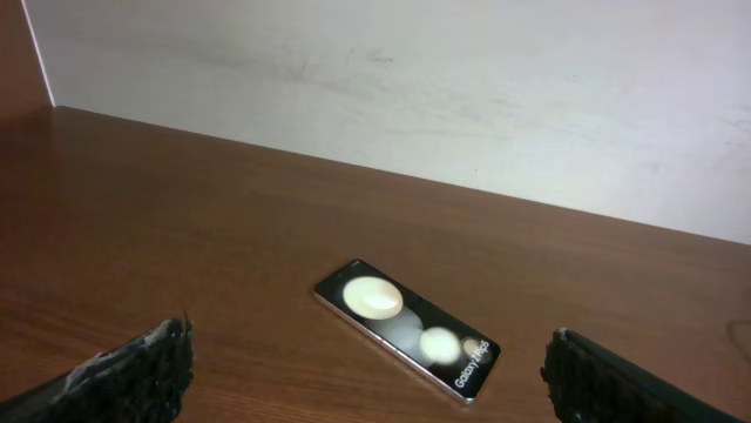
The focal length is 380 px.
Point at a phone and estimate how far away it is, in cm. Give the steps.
Pixel: (452, 354)
Opposite edges: (330, 276), (486, 377)
Span in the image = √((486 - 330)² + (377 - 276)²) = 186 px
Real span ≈ 16.2 cm
Depth = focal length · real span / span in the image = 380 · 16.2 / 186 = 33.1 cm
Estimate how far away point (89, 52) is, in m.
0.575
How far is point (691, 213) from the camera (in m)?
0.617
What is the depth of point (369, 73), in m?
0.556
